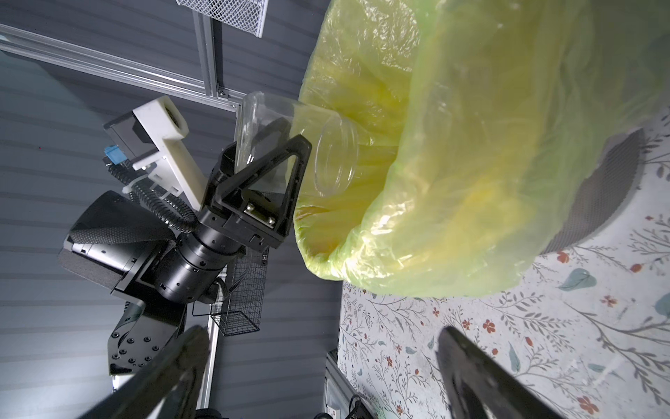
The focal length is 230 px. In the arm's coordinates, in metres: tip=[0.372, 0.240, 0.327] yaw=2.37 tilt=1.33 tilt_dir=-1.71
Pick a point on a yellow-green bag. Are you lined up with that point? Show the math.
Yellow-green bag: pixel (489, 92)
Going straight down, the gripper lands at: (661, 334)
Gap right in the picture ≈ 0.063 m (measured parallel to the ground, though from here the point appears left of the landing spot)
Gap up in the picture ≈ 0.083 m
Picture right, in the arm's axes = (cos(yaw), sin(yaw)) = (cos(2.37), sin(2.37)) = (-0.717, 0.697)
Picture up, in the arm's axes = (-sin(yaw), cos(yaw)) = (-0.697, -0.717)
Move = gap right × picture right + gap up × picture up = 0.063 × (-0.717, 0.697) + 0.083 × (-0.697, -0.717) = (-0.103, -0.016) m
Target = tip + move = (0.372, 0.240) + (-0.103, -0.016) = (0.269, 0.224) m
Length of the move = √((-0.103)² + (-0.016)²) = 0.104 m
Lined up (within 0.02 m)? 0.104 ≥ 0.02, so no
